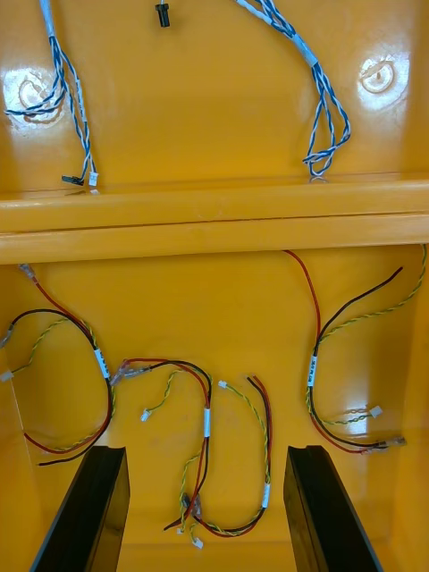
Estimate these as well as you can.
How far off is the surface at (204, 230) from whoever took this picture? about 171 millimetres
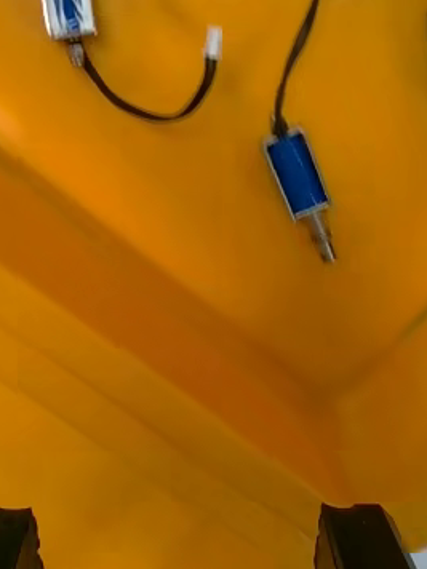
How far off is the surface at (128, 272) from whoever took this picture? about 223 millimetres
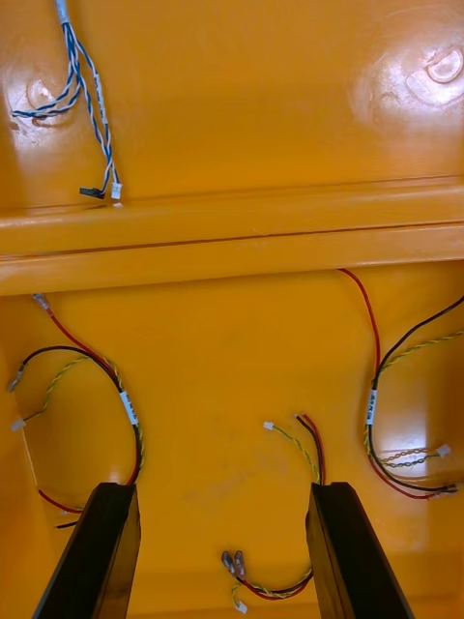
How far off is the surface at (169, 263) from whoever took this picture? about 156 millimetres
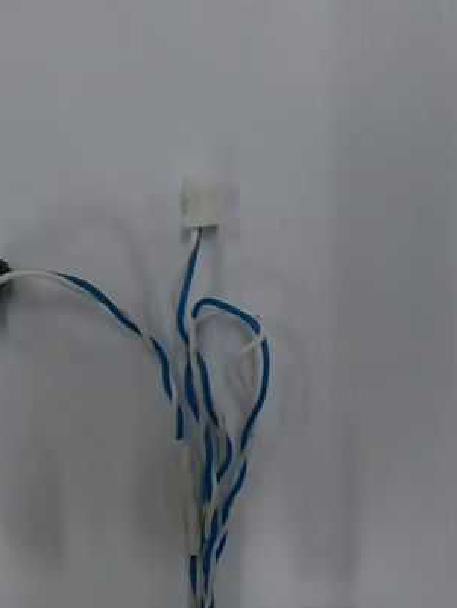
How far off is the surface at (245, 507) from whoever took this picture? about 110 millimetres
